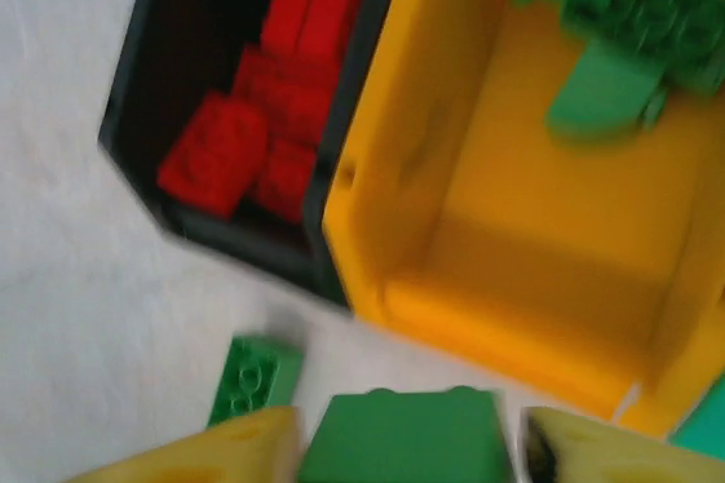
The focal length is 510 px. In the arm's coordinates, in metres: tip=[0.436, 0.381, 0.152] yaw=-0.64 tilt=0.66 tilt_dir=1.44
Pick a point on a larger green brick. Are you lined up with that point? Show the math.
Larger green brick: pixel (405, 472)
Spot straight below the gripper: (411, 433)
Error right in the picture ~ 0.004 m
Error up in the picture ~ -0.002 m
Picture right, in the arm's axes = (cos(yaw), sin(yaw)) = (cos(-0.64), sin(-0.64)) = (0.802, -0.597)
Picture up, in the arm's axes = (-sin(yaw), cos(yaw)) = (0.597, 0.802)
Move = error right * picture right + error up * picture up = 0.004 * (0.802, -0.597) + (-0.002) * (0.597, 0.802) = (0.002, -0.004) m
Target = tip + move = (0.436, 0.381) + (0.002, -0.004) = (0.438, 0.377) m
Distance to move = sqrt(0.002**2 + (-0.004)**2) = 0.004 m
Lined up (within 0.02 m)? 0.004 < 0.02, so yes
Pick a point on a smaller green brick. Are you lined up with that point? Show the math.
Smaller green brick: pixel (261, 372)
Spot straight below the gripper: (411, 433)
Error right in the picture ~ -0.122 m
Error up in the picture ~ -0.011 m (measured in the arm's xy plane; from this camera angle, the point appears above the landing spot)
Picture right, in the arm's axes = (cos(yaw), sin(yaw)) = (cos(-0.64), sin(-0.64)) = (0.802, -0.597)
Picture up, in the arm's axes = (-sin(yaw), cos(yaw)) = (0.597, 0.802)
Move = error right * picture right + error up * picture up = -0.122 * (0.802, -0.597) + (-0.011) * (0.597, 0.802) = (-0.104, 0.064) m
Target = tip + move = (0.436, 0.381) + (-0.104, 0.064) = (0.332, 0.445) m
Distance to move = sqrt((-0.104)**2 + 0.064**2) = 0.122 m
Lined up (within 0.02 m)? 0.122 >= 0.02, so no
